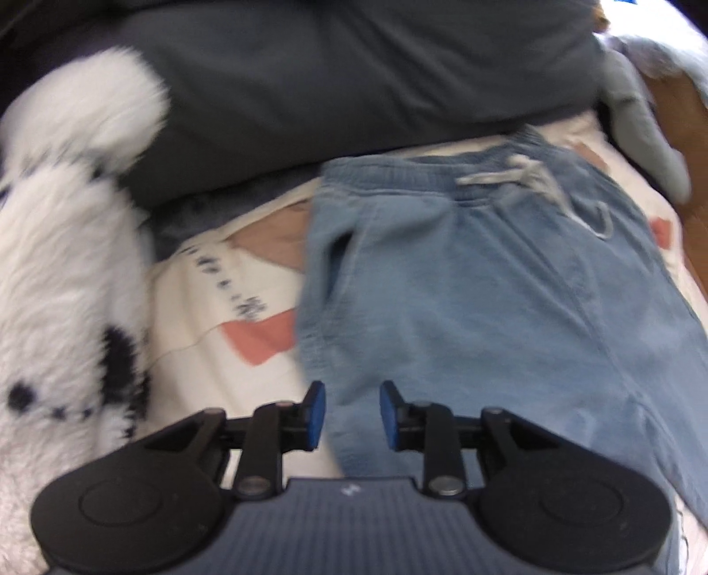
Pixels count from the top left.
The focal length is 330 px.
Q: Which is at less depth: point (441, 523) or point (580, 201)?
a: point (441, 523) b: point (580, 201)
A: a
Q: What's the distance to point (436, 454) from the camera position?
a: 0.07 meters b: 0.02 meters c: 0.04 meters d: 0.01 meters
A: a
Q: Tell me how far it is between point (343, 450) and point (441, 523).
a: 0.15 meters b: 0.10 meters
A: a
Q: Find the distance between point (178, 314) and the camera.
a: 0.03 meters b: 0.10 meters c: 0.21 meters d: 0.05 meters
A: c
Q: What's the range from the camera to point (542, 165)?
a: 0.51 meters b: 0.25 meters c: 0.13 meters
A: b
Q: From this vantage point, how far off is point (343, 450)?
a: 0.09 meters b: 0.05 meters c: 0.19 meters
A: c
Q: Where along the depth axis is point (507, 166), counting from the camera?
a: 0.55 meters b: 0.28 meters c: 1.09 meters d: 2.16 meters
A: b
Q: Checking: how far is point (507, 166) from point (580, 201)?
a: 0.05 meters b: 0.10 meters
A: b
